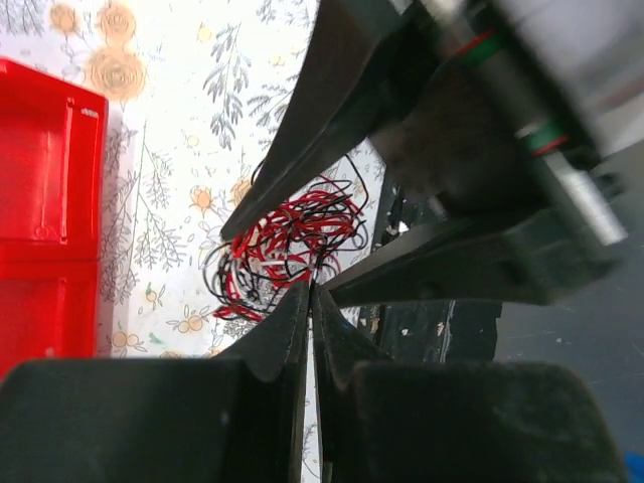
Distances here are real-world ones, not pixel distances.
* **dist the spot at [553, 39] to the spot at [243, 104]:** 0.282 m
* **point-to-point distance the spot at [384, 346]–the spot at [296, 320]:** 0.284 m
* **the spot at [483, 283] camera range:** 0.110 m
